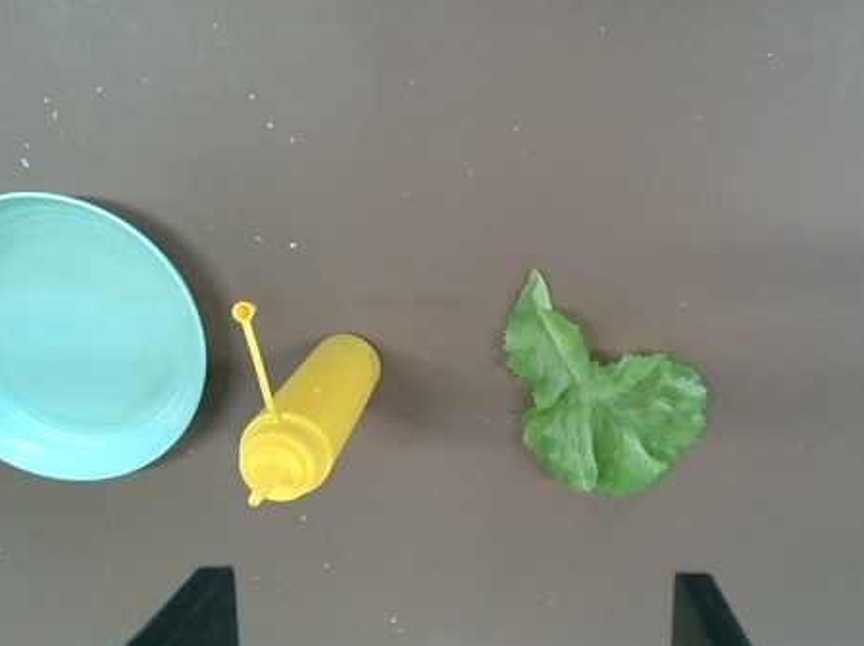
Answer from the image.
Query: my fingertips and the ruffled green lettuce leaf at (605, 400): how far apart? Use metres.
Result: Something like 0.35 metres.
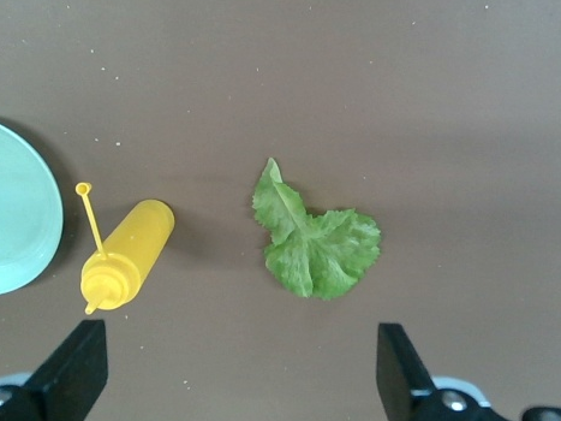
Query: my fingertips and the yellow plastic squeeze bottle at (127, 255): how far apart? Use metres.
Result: Something like 0.24 metres.
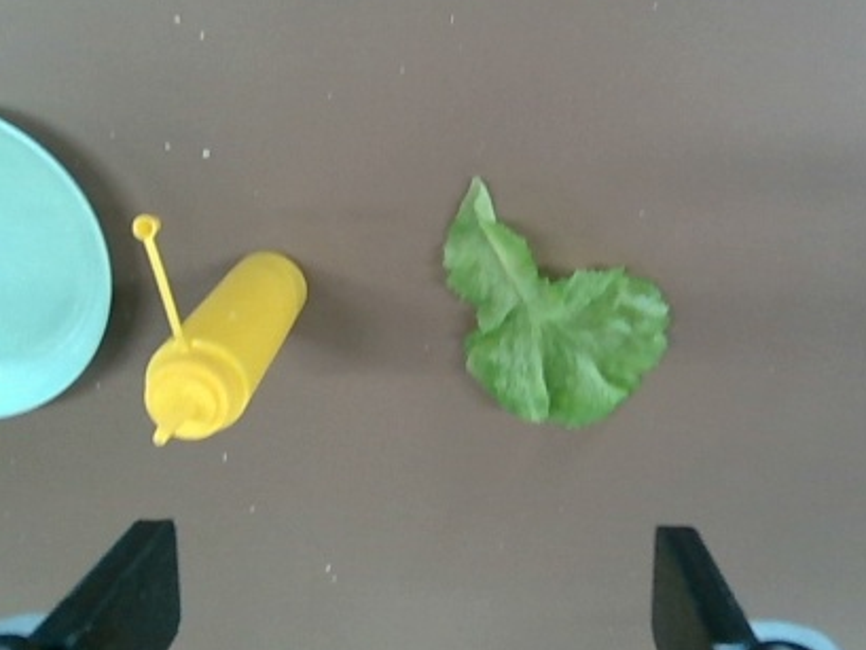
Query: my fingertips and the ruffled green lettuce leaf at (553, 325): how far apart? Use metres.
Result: Something like 0.34 metres.
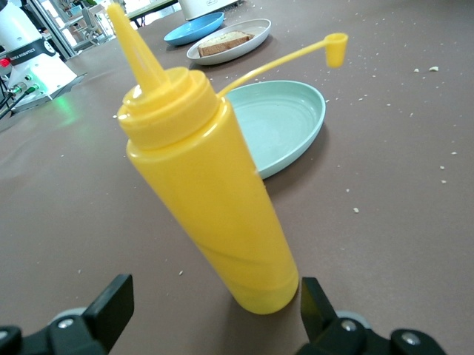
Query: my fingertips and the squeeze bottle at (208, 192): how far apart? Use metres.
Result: Something like 0.07 metres.
